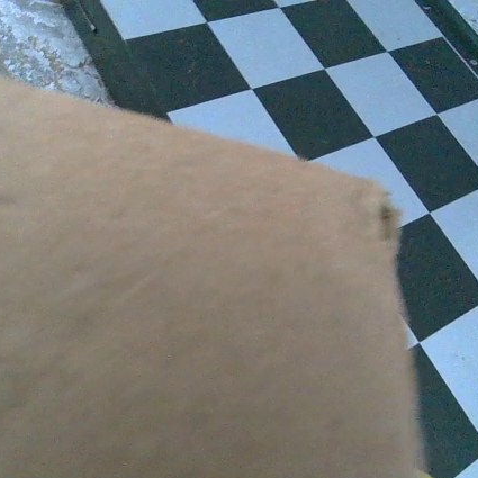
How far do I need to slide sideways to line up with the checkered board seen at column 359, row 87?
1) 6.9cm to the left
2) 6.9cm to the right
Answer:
2
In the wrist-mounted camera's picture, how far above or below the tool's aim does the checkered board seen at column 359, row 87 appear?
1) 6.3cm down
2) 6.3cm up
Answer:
2
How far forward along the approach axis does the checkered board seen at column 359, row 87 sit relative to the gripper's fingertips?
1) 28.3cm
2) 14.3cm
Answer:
2
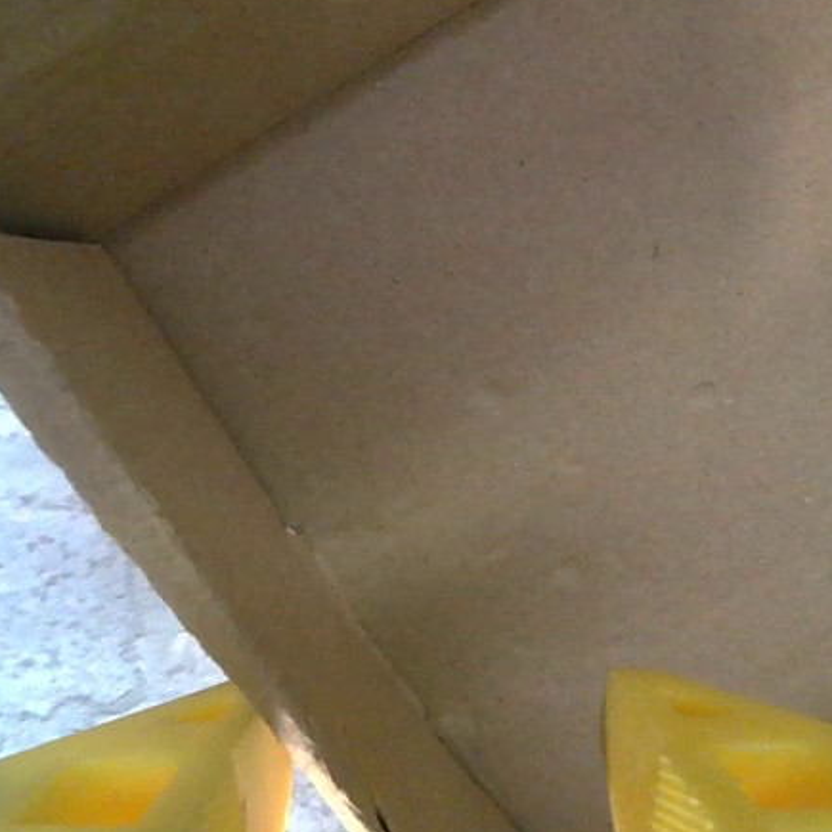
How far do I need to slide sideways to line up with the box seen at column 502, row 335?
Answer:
0.8cm to the right
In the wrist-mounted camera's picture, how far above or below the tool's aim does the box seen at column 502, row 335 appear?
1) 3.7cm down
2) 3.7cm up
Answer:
2
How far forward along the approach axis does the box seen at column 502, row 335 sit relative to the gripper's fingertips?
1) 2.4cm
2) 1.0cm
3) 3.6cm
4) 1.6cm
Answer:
3
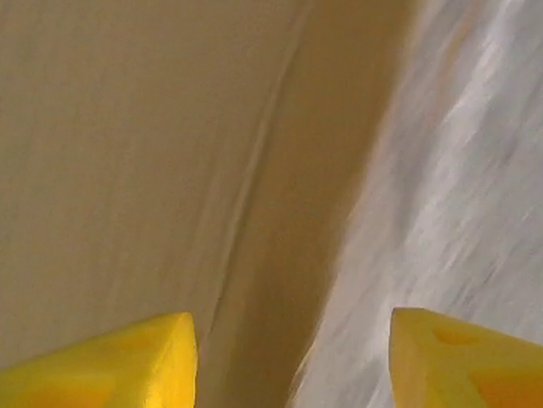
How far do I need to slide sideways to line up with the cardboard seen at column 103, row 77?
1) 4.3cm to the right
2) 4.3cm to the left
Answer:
2
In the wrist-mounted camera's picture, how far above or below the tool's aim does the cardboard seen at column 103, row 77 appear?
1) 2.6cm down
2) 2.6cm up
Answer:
2
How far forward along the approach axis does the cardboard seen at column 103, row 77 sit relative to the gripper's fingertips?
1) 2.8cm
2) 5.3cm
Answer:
2
